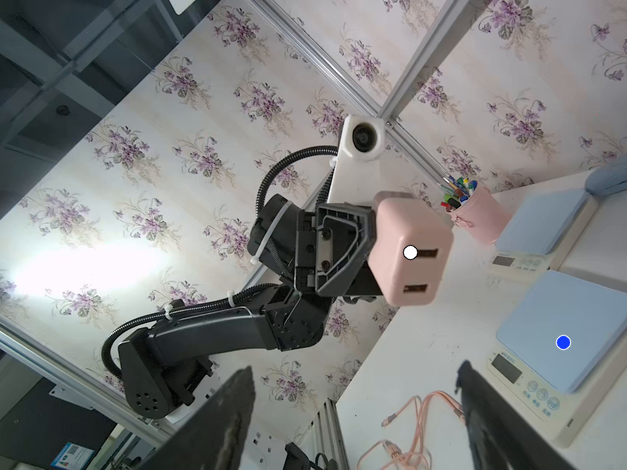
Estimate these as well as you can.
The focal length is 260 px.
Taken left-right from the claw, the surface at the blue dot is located 24.7 cm to the right.
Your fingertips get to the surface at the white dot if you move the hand 2.8 cm to the right, 2.3 cm up and 4.9 cm forward.
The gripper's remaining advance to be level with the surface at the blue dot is 16.3 cm.
